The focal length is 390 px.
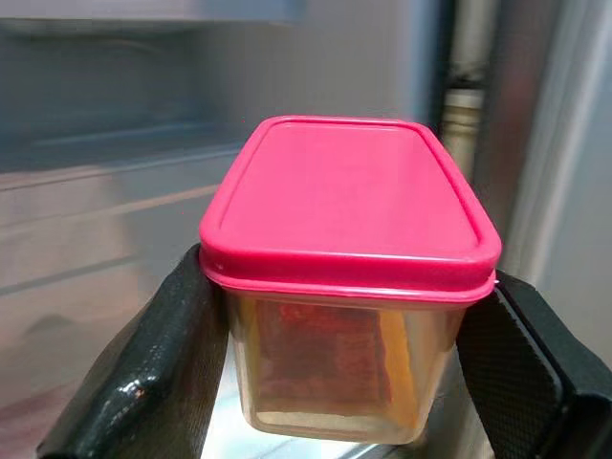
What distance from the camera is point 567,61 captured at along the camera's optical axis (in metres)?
0.23

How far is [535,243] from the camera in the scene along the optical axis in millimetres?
268

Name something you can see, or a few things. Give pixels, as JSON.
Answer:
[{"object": "clear container", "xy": [348, 288]}]

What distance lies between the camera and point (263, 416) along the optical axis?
107mm

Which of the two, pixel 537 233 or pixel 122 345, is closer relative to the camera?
pixel 122 345

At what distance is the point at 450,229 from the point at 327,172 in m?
0.04

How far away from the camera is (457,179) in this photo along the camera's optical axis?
9.9cm

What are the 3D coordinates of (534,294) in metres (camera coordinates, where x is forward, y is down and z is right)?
(0.075, 0.013, 0.044)

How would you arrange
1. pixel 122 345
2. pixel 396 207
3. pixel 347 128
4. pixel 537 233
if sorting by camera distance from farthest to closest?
pixel 537 233, pixel 347 128, pixel 396 207, pixel 122 345

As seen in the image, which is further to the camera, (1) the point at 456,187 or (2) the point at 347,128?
(2) the point at 347,128

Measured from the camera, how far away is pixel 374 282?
70 mm

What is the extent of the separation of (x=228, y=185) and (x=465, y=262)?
0.187 feet

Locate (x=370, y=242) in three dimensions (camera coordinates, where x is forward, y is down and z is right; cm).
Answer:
(7.1, 0.2, 1.1)

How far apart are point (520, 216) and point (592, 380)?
0.787 ft

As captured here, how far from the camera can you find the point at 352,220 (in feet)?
0.26

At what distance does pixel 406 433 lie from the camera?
0.10 meters

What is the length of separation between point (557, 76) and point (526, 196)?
0.255 feet

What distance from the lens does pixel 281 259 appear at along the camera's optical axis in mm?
70
